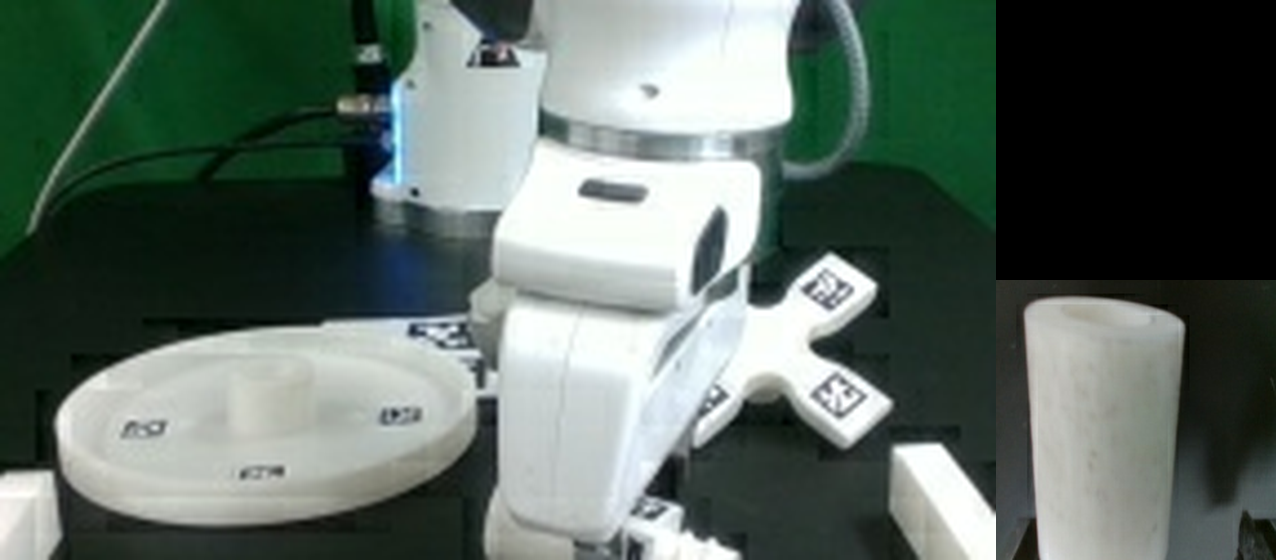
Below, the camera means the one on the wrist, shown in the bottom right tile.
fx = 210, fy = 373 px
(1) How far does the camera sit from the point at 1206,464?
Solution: 96 mm
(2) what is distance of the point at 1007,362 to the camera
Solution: 91 mm
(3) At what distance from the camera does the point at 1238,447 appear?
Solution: 94 mm
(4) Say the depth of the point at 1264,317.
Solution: 86 mm
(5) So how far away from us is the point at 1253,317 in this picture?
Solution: 87 mm
